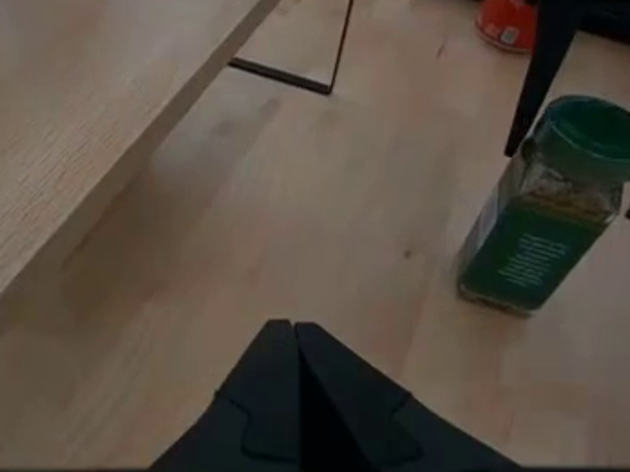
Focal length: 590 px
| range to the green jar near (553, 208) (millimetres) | 261 |
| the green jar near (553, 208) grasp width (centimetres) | 5 |
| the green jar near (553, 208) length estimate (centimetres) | 11 |
